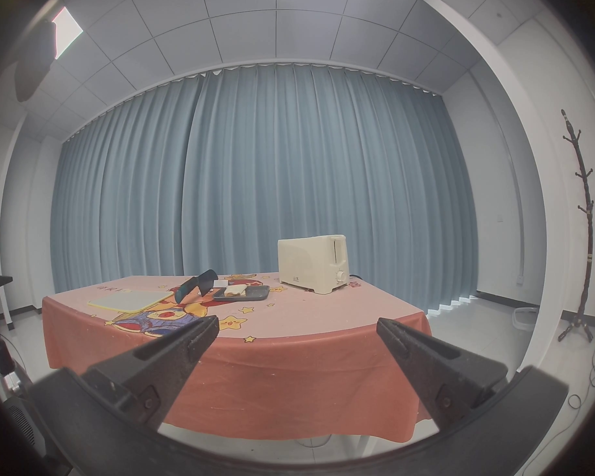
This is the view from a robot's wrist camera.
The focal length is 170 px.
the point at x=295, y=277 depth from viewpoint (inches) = 21
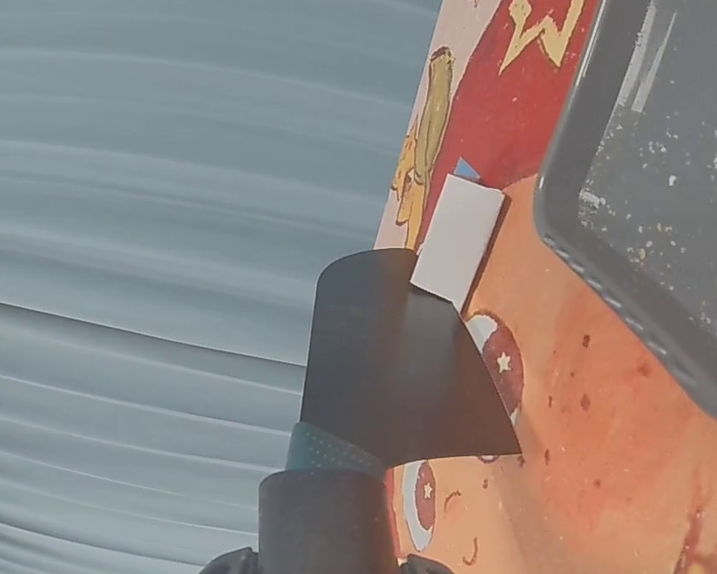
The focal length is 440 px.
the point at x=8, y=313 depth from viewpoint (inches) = 38
